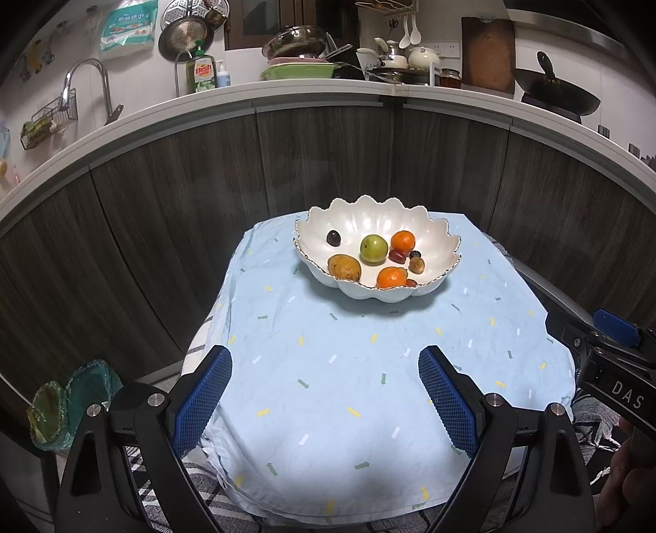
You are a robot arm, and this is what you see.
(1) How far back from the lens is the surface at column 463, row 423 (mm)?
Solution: Maybe 64 mm.
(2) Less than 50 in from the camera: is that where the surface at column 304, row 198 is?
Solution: Yep.
